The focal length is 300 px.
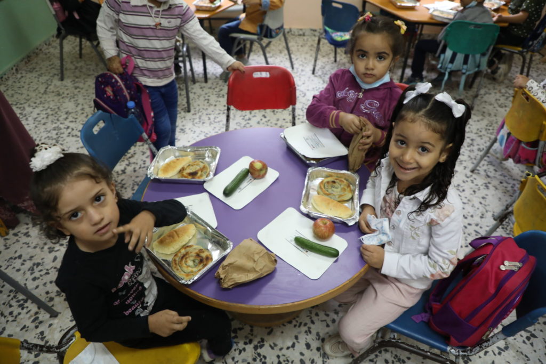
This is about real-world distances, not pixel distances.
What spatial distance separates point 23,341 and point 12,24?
4.32 meters

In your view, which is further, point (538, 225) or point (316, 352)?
point (316, 352)

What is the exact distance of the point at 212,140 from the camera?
5.06ft

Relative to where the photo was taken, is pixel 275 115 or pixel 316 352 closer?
pixel 316 352

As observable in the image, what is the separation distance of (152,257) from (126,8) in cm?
156

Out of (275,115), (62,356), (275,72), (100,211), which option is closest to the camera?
(100,211)

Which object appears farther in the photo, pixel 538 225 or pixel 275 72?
pixel 275 72

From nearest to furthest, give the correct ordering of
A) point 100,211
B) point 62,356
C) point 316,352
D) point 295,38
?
point 100,211, point 62,356, point 316,352, point 295,38

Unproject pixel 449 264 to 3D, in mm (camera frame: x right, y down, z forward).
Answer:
(621, 290, 1044)

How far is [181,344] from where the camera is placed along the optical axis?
3.51 feet

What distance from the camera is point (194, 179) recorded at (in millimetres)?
1275

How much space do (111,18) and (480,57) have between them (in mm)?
3383

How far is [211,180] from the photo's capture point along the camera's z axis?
131 centimetres

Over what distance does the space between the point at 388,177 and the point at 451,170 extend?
23 centimetres

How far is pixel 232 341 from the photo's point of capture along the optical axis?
1.47 m

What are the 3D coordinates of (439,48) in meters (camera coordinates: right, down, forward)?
(1.76, -1.41, 3.12)

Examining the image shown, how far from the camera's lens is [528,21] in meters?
3.12

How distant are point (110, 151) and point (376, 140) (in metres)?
1.35

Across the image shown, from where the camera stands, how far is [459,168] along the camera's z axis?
8.50 feet

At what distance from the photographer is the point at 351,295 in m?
1.42

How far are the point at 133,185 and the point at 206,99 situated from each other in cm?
147

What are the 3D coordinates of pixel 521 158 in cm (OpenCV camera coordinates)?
(180, -17, 215)

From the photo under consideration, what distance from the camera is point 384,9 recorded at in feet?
11.0
